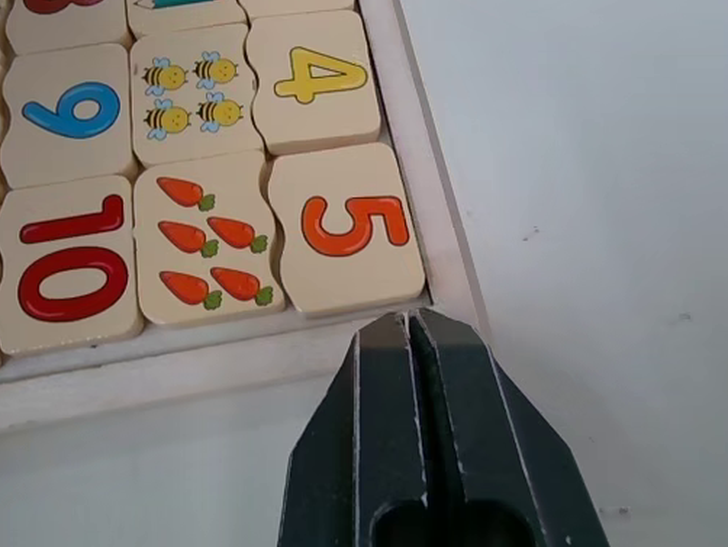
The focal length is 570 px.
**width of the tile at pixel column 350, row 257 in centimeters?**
2.6 cm

